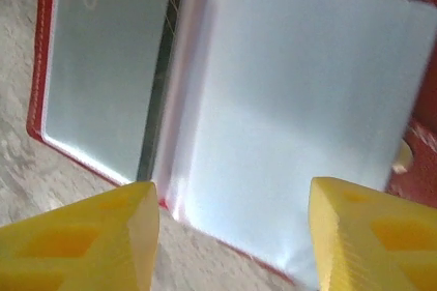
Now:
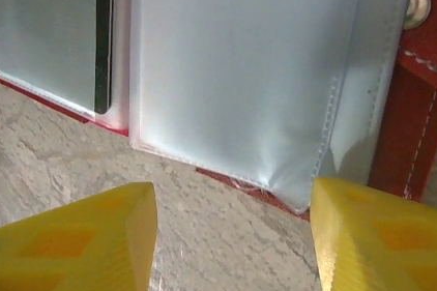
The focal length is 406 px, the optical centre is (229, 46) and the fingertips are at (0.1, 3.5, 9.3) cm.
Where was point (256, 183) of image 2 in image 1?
[274, 265]
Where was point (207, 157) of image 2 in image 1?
[232, 237]
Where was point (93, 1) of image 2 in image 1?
[146, 101]
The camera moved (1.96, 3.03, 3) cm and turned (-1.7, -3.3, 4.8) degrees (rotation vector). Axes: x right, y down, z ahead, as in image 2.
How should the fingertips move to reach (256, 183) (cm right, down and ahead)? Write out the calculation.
Same point in image 1: (274, 265)
Lens distortion: small
Corrected for the turn = (274, 265) rotated by (1.7, 3.3, -4.8) degrees = (315, 246)
Disparity in y = 246 − 183 = 63 px
Pixels from centre = 246 − 46 = 200 px
Depth = (focal length × move down − pixels from centre × move ahead) / disparity = (406 × 3.03 − 200 × 3) / 63 = (1230.18 − 600) / 63 = 630.18 / 63 = 10.0 cm
Right of the camera = (x − centre x) × depth / focal length = (256 − 229) × 10.0 / 406 = 0.7 cm
Down from the camera = (y − centre y) × depth / focal length = (183 − 46) × 10.0 / 406 = 3.4 cm
From the fingertips = (right, down, depth) − fingertips = (0.7, 3.4, 10.0) − (0.1, 3.5, 9.3) = (0.6, -0.1, 0.7) cm
Is that point where the fingertips would close? maybe
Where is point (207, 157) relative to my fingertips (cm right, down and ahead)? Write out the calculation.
Same point in image 1: (232, 237)
Lens distortion: small
Corrected for the turn = (232, 237) rotated by (1.7, 3.3, -4.8) degrees = (271, 221)
Disparity in x = 271 − 207 = 64 px
Pixels from centre = 271 − 229 = 42 px
Depth = (focal length × move right − pixels from centre × move ahead) / disparity = (406 × 1.96 − 42 × 3) / 64 = (795.76 − 126) / 64 = 669.76 / 64 = 10.5 cm
Right of the camera = (x − centre x) × depth / focal length = (207 − 229) × 10.5 / 406 = -0.6 cm
Down from the camera = (y − centre y) × depth / focal length = (157 − 46) × 10.5 / 406 = 2.9 cm
From the fingertips = (right, down, depth) − fingertips = (-0.6, 2.9, 10.5) − (0.1, 3.5, 9.3) = (-0.7, -0.6, 1.2) cm
Is that point where the fingertips would close? maybe
